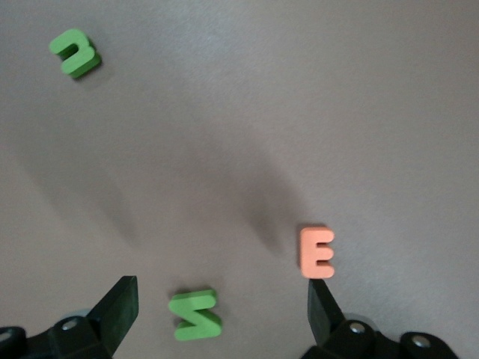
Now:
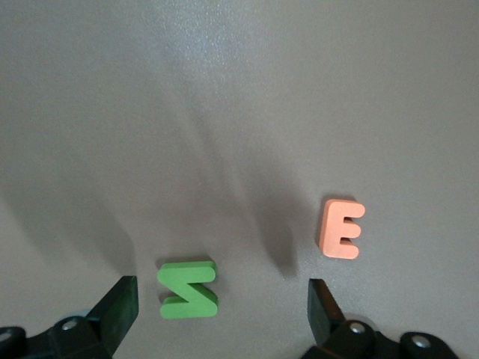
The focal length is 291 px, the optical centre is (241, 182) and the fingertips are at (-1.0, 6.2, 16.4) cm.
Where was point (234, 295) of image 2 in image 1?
[235, 316]
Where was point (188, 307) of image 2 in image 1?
[197, 329]
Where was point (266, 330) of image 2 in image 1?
[266, 344]
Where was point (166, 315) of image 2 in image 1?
[180, 338]
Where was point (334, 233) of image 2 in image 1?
[310, 257]
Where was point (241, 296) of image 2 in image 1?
[241, 316]
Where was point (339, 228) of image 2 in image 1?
[314, 252]
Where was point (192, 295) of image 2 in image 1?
[199, 320]
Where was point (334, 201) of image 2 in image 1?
[307, 229]
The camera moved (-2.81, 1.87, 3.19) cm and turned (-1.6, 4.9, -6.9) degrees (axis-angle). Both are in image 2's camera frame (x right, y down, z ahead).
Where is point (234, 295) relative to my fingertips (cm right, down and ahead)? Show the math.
In image 1: (235, 316)
Lens distortion: small
Corrected for the turn = (235, 316) rotated by (1.6, -4.9, 6.9) degrees = (195, 304)
Disparity in x = 195 - 234 = -39 px
Pixels from centre = 195 - 241 = -46 px
Depth = (focal length · move right - pixels from centre · move ahead) / disparity = (291 · (-2.81) - (-46) · 3.19) / (-39) = (-817.71 - (-146.74)) / (-39) = -670.97 / (-39) = 17.2 cm
Right of the camera = (x - centre x) · depth / focal length = (234 - 241) · 17.2 / 291 = -0.4 cm
Down from the camera = (y - centre y) · depth / focal length = (295 - 182) · 17.2 / 291 = 6.7 cm
From the fingertips = (right, down, depth) - fingertips = (-0.4, 6.7, 17.2) - (-1.0, 6.2, 16.4) = (0.6, 0.5, 0.8) cm
Between the fingers? maybe
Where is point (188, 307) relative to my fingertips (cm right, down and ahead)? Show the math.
In image 1: (197, 329)
Lens distortion: small
Corrected for the turn = (197, 329) rotated by (1.6, -4.9, 6.9) degrees = (155, 314)
Disparity in x = 155 - 188 = -33 px
Pixels from centre = 155 - 241 = -86 px
Depth = (focal length · move right - pixels from centre · move ahead) / disparity = (291 · (-2.81) - (-86) · 3.19) / (-33) = (-817.71 - (-274.34)) / (-33) = -543.37 / (-33) = 16.5 cm
Right of the camera = (x - centre x) · depth / focal length = (188 - 241) · 16.5 / 291 = -3.0 cm
Down from the camera = (y - centre y) · depth / focal length = (307 - 182) · 16.5 / 291 = 7.1 cm
From the fingertips = (right, down, depth) - fingertips = (-3.0, 7.1, 16.5) - (-1.0, 6.2, 16.4) = (-2.0, 0.9, 0.1) cm
Between the fingers? maybe
